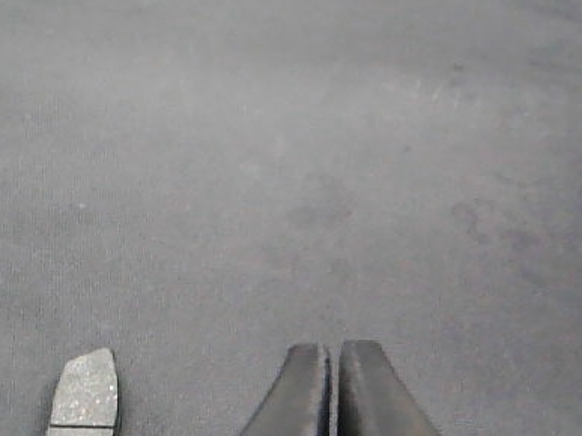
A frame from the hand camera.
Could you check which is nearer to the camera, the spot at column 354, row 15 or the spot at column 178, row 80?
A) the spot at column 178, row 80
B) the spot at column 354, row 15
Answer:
A
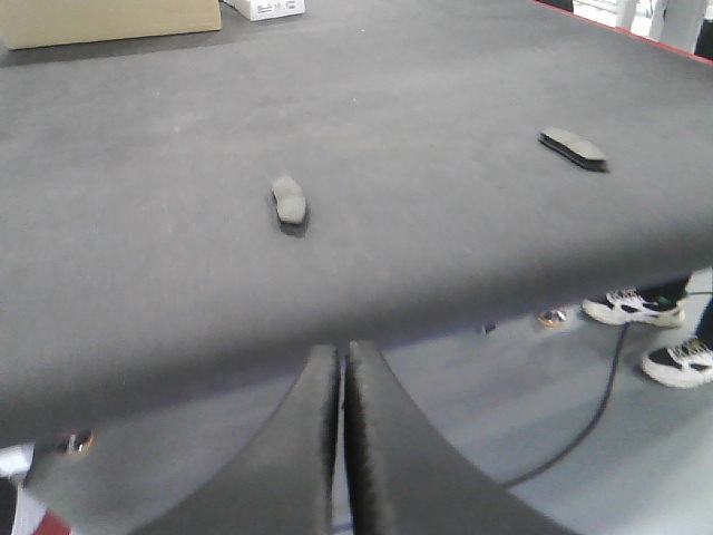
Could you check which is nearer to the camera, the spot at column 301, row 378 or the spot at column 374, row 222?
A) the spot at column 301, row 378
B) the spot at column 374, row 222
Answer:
A
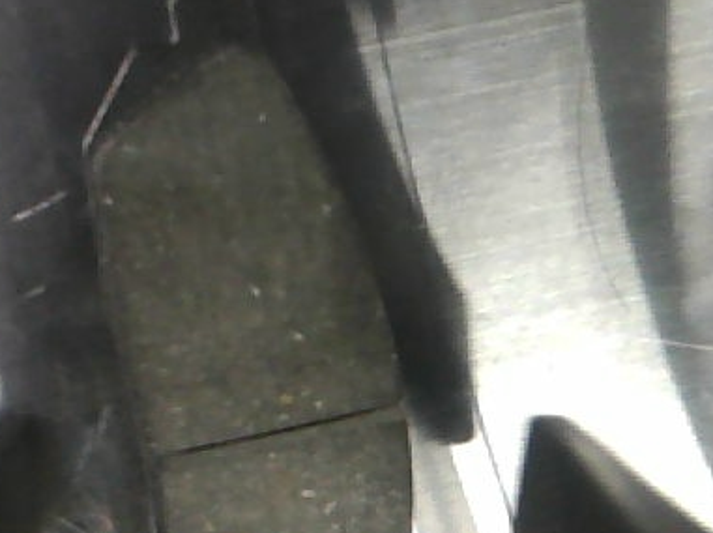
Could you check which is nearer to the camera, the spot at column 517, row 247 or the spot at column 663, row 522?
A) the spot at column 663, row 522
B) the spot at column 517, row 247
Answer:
A
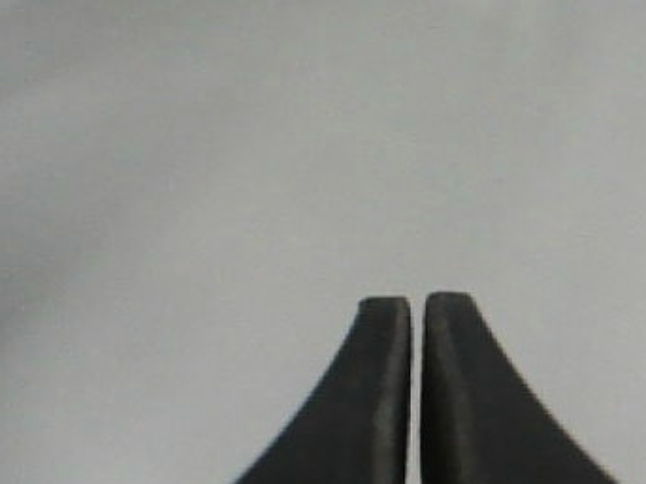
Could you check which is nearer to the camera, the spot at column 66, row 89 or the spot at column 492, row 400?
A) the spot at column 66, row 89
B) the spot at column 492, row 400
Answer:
B
